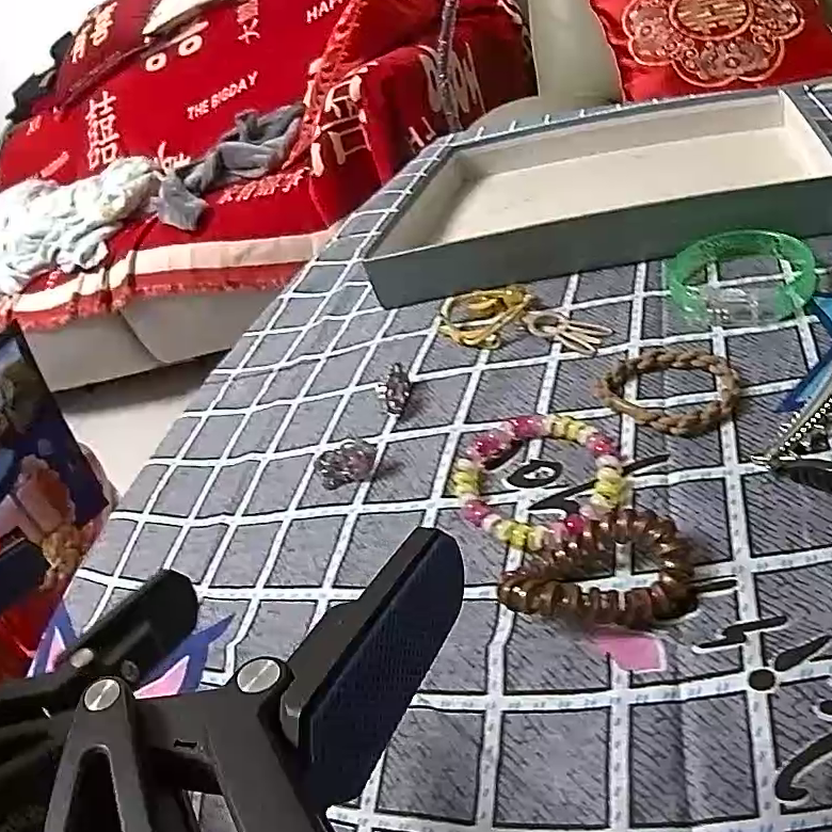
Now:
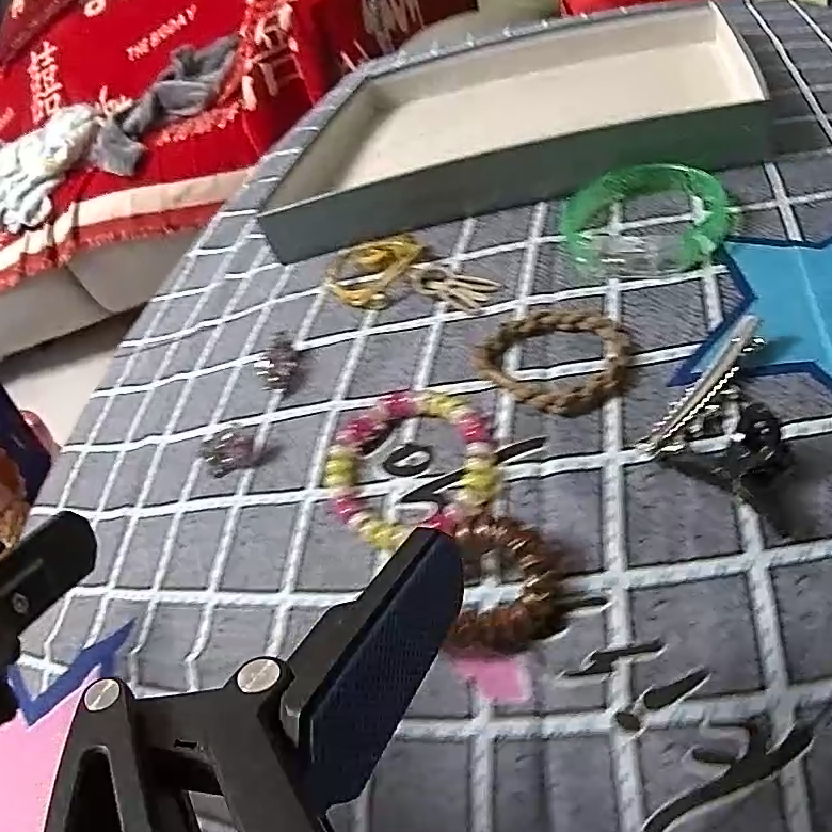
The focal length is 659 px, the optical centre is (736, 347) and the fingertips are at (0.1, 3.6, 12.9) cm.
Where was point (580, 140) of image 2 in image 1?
[671, 208]
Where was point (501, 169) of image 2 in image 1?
[597, 231]
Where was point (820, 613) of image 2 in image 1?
out of view
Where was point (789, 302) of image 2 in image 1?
out of view
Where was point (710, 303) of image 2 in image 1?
[807, 346]
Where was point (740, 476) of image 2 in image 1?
out of view
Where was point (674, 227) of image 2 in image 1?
[767, 284]
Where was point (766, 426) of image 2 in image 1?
out of view
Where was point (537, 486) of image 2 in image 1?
[663, 494]
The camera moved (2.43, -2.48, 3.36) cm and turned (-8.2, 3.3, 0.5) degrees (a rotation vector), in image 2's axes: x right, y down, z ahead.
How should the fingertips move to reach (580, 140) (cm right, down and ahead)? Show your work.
In image 1: (671, 208)
Lens distortion: too large to triangulate
Depth by eye ≈ 29.7 cm
Right of the camera ≈ -7.4 cm
Down from the camera ≈ -9.9 cm
Offset = (right, down, depth) - fingertips = (-7.4, -9.9, 29.7) - (0.1, 3.6, 12.9) = (-7.5, -13.5, 16.8) cm
If I closed now, would that point be between the fingertips? no
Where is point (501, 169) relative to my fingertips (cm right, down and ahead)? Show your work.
In image 1: (597, 231)
Lens distortion: too large to triangulate
Depth by eye ≈ 30.0 cm
Right of the camera ≈ -11.5 cm
Down from the camera ≈ -8.7 cm
Offset = (right, down, depth) - fingertips = (-11.5, -8.7, 30.0) - (0.1, 3.6, 12.9) = (-11.6, -12.3, 17.1) cm
If I closed now, would that point be between the fingertips? no
